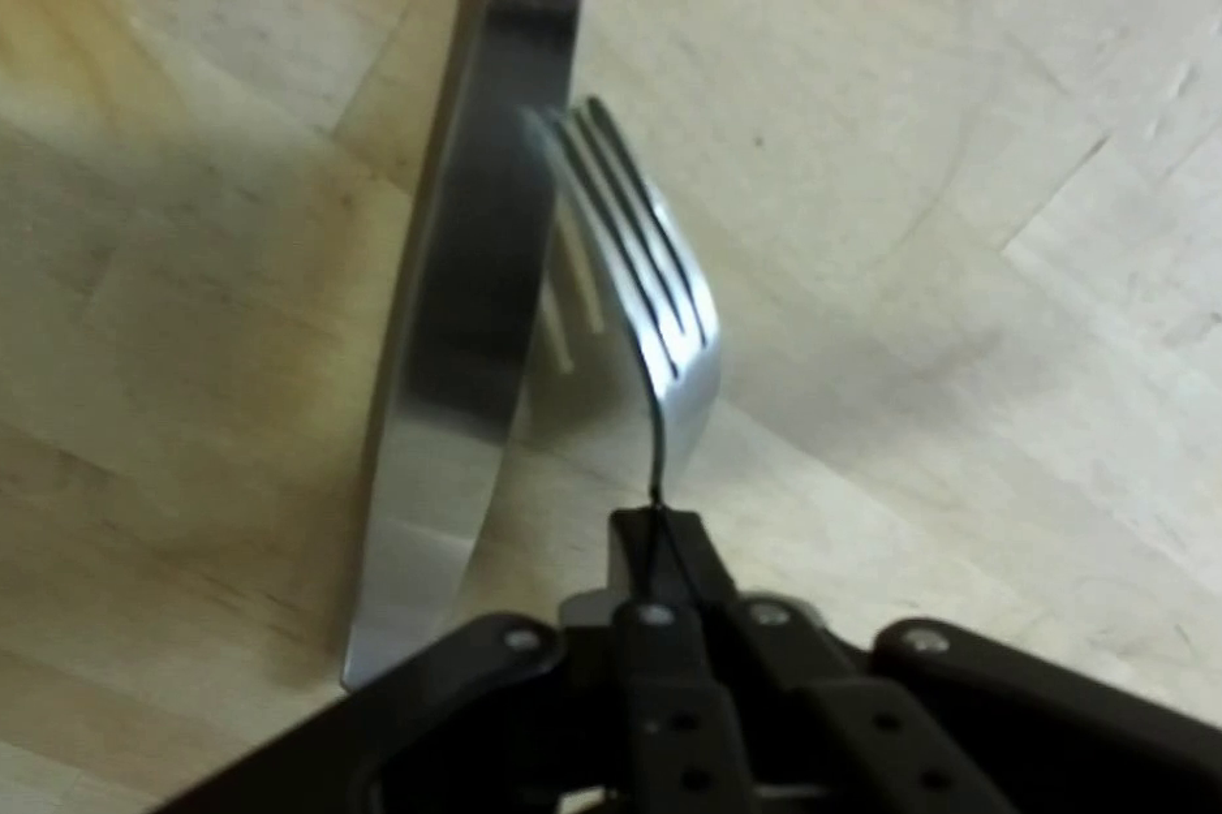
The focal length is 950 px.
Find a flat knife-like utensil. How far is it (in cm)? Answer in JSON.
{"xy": [457, 337], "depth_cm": 15.9}
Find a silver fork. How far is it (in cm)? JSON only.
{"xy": [668, 287], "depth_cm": 15.2}
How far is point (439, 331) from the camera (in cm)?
15.8
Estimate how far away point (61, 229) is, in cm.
14.7
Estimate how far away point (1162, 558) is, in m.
0.20
